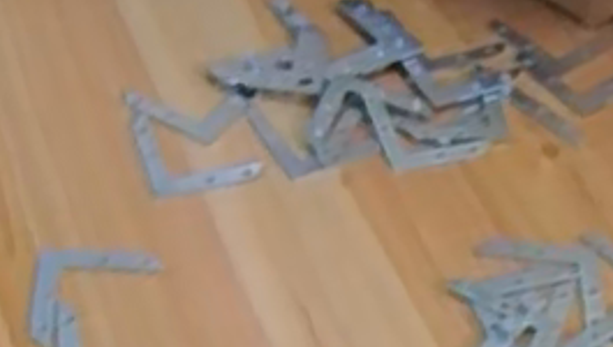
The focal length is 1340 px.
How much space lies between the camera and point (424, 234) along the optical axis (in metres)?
0.480

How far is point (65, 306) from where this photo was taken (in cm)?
43.6

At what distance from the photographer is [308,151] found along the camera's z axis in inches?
19.98

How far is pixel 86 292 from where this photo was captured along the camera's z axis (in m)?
0.442

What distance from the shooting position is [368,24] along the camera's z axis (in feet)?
1.861

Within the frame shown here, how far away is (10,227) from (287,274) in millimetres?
99

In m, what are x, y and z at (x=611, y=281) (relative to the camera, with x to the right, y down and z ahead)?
(0.108, 0.038, 0.473)

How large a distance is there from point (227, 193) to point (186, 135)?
3.4 centimetres

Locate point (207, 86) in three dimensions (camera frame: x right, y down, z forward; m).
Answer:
(-0.040, -0.035, 0.534)

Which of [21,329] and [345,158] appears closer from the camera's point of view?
[21,329]

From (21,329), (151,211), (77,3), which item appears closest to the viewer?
(21,329)

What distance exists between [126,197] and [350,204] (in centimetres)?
8.2

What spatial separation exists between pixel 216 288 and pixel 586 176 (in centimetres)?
15.8

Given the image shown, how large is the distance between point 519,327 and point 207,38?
0.189 m

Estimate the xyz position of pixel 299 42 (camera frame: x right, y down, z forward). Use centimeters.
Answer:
(-0.3, -5.4, 55.3)

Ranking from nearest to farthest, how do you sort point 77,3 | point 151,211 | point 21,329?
point 21,329, point 151,211, point 77,3

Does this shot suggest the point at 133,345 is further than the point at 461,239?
No

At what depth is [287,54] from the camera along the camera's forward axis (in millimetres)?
544

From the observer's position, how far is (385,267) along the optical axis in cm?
46.6

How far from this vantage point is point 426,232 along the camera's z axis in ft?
1.580

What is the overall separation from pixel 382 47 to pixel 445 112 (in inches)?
1.69

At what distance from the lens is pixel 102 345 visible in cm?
42.8
